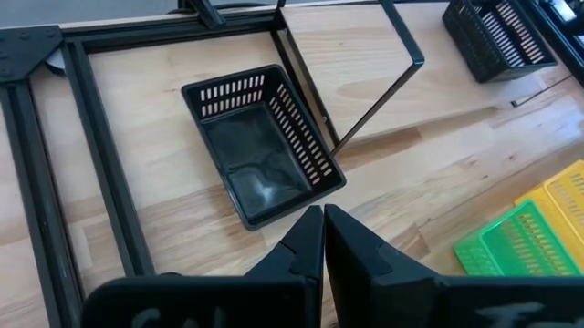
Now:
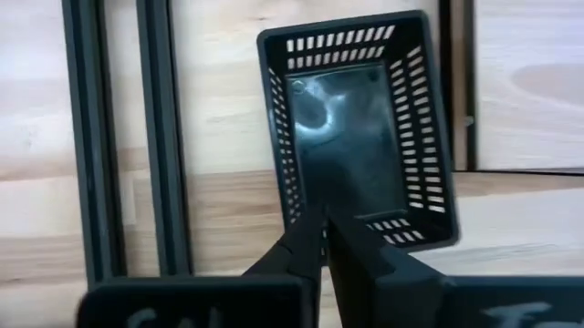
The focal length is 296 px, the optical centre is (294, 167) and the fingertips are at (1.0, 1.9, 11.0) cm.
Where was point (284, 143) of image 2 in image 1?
[217, 165]
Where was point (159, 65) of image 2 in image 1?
[99, 127]
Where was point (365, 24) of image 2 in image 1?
[247, 74]
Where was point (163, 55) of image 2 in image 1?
[101, 120]
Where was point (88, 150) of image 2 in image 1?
[38, 207]
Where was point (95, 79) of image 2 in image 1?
[39, 148]
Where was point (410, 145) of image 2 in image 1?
[298, 144]
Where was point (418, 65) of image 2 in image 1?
[285, 93]
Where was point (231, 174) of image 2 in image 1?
[173, 200]
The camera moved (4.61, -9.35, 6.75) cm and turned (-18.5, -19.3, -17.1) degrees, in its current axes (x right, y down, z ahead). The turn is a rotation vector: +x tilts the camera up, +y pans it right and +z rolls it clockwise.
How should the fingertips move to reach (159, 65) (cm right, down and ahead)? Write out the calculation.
Same point in image 1: (99, 127)
Lens distortion: small
Corrected for the turn = (99, 127) rotated by (18.5, 19.3, 17.1) degrees = (238, -7)
Shift in x = 238 - 159 = 79 px
Pixels from centre = 238 - 294 = -56 px
Depth = (focal length * move right - pixels from centre * move ahead) / shift = (296 * 4.61 - (-56) * 6.75) / 79 = (1364.56 - (-378)) / 79 = 1742.56 / 79 = 22.1 cm
Right of the camera: about -10.2 cm
Down from the camera: about -7.7 cm
Offset = (right, down, depth) - fingertips = (-10.2, -7.7, 22.1) - (1.0, 1.9, 11.0) = (-11.2, -9.6, 11.1) cm
Would the fingertips close on that exact spot? no
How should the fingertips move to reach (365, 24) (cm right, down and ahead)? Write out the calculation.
Same point in image 1: (247, 74)
Lens distortion: small
Corrected for the turn = (247, 74) rotated by (18.5, 19.3, 17.1) degrees = (400, -47)
Shift in y = -47 - 24 = -71 px
Pixels from centre = -47 - 167 = -214 px
Depth = (focal length * move down - pixels from centre * move ahead) / shift = (296 * (-9.35) - (-214) * 6.75) / (-71) = (-2767.6 - (-1444.5)) / (-71) = -1323.1 / (-71) = 18.6 cm
Right of the camera = (x - centre x) * depth / focal length = (365 - 294) * 18.6 / 296 = 4.5 cm
Down from the camera = (y - centre y) * depth / focal length = (24 - 167) * 18.6 / 296 = -9.0 cm
Offset = (right, down, depth) - fingertips = (4.5, -9.0, 18.6) - (1.0, 1.9, 11.0) = (3.5, -10.9, 7.6) cm
Would the fingertips close on that exact spot? no
